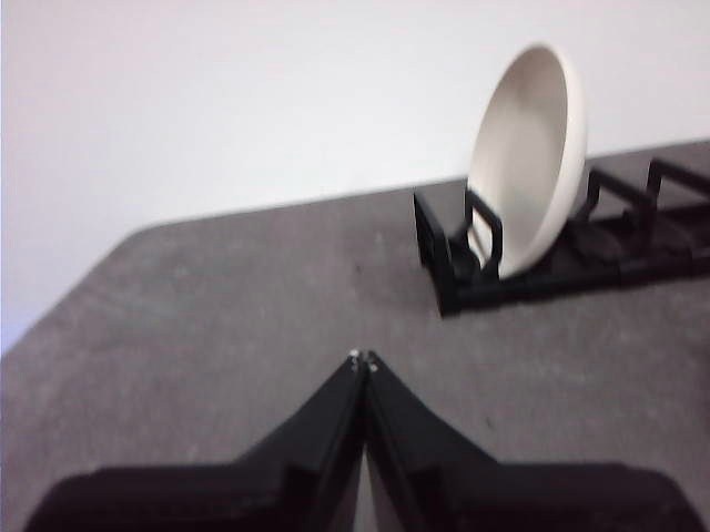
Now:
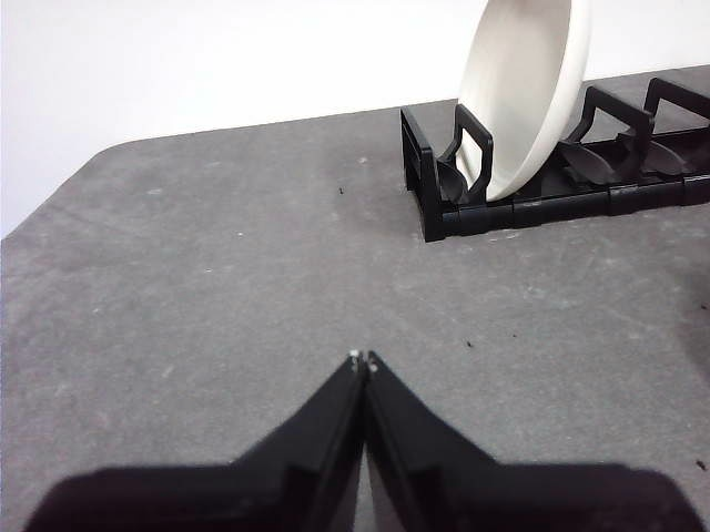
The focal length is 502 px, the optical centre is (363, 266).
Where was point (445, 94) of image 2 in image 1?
[455, 172]
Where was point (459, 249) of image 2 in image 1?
[476, 326]
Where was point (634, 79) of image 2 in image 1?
[636, 156]
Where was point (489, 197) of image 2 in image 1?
[502, 275]
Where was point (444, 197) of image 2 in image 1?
[458, 276]
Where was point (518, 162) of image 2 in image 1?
[528, 240]
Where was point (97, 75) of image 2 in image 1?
[130, 166]
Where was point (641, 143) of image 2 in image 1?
[647, 219]
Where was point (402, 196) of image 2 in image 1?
[417, 274]
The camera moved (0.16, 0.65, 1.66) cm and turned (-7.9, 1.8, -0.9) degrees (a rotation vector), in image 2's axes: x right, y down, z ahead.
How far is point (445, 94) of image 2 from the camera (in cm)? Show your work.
Match in image 1: (455, 172)
Lens distortion: small
With the camera's turn undone = (455, 172) rotated by (7.9, -1.8, 0.9) degrees = (444, 100)
Shift in y = 100 - 94 = 6 px, too small to triangulate
Depth ≈ 75.3 cm
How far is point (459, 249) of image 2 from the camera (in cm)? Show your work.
Match in image 1: (476, 326)
Lens distortion: small
With the camera's turn undone = (476, 326) rotated by (7.9, -1.8, 0.9) degrees = (458, 258)
Shift in y = 258 - 249 = 9 px, too small to triangulate
Depth ≈ 39.6 cm
